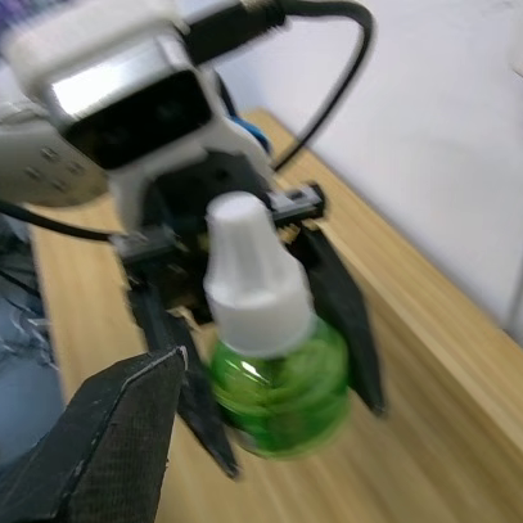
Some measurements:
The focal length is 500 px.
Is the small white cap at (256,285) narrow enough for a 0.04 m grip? Yes
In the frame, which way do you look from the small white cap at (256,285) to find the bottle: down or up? down
